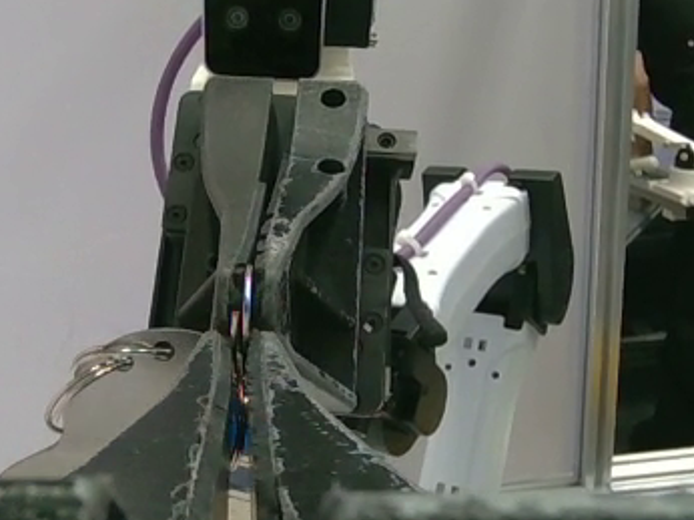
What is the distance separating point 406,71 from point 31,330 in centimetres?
44.3

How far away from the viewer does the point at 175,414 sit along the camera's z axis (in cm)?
9.9

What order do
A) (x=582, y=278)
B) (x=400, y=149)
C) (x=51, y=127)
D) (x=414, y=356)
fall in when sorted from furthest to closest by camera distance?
(x=582, y=278) → (x=51, y=127) → (x=414, y=356) → (x=400, y=149)

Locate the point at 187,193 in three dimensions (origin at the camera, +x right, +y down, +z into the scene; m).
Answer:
(-0.050, -0.021, 0.241)

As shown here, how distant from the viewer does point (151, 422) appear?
0.095 meters

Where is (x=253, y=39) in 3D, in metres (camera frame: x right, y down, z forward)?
(-0.032, -0.076, 0.267)

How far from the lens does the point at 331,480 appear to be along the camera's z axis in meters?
0.080

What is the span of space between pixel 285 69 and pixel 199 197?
0.207 ft

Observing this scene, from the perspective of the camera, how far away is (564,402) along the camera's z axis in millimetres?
887

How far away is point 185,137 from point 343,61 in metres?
0.064

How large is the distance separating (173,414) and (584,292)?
2.614 feet

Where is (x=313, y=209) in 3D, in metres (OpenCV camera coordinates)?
(-0.009, -0.013, 0.210)

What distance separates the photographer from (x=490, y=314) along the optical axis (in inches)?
21.68

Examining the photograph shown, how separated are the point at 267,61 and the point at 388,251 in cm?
7.8

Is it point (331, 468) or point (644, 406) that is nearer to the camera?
point (331, 468)

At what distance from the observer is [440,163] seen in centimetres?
78.7

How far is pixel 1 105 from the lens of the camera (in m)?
0.676

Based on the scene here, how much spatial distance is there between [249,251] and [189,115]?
78 millimetres

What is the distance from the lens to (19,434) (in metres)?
0.783

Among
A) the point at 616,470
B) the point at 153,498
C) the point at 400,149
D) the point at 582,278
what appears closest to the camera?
the point at 153,498

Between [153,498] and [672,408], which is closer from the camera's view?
[153,498]

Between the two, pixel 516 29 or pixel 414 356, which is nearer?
pixel 414 356

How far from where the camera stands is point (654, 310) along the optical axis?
231.7cm
